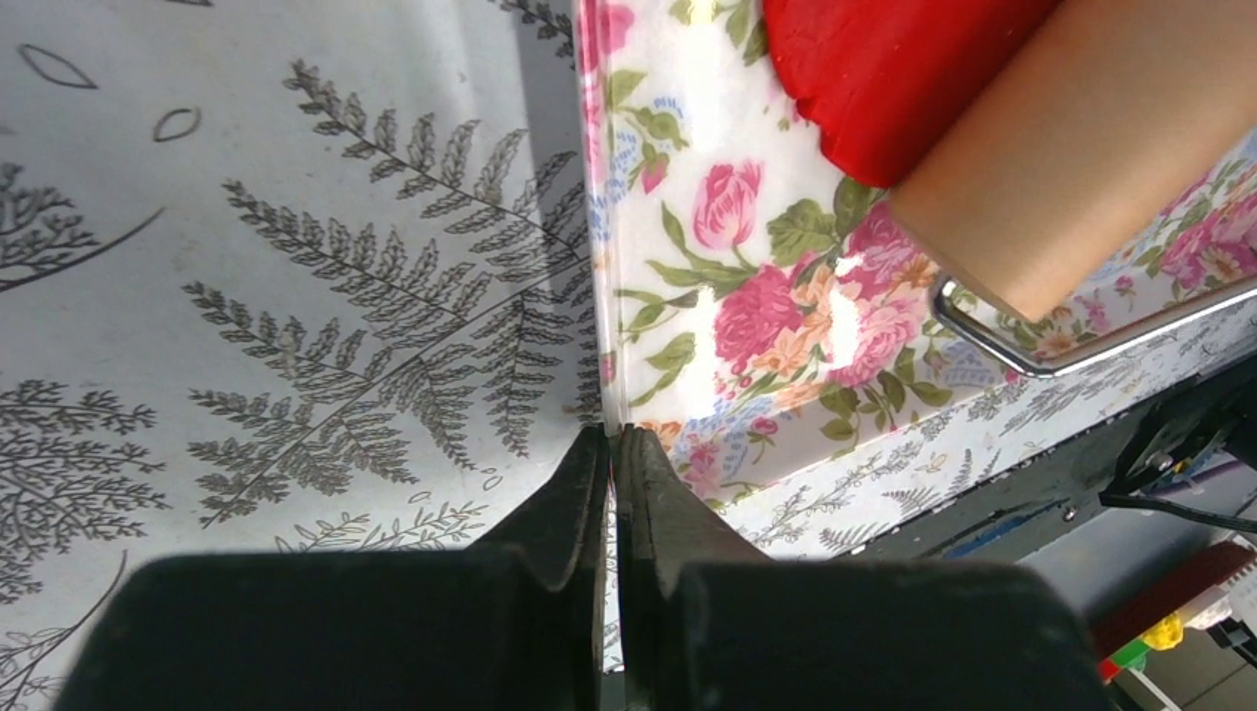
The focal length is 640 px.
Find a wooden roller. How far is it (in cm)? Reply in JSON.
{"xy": [1115, 110], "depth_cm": 11.6}
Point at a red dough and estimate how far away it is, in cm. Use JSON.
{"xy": [884, 62], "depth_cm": 12.3}
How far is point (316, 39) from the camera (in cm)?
8.5
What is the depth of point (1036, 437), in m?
0.291
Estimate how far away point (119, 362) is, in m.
0.099
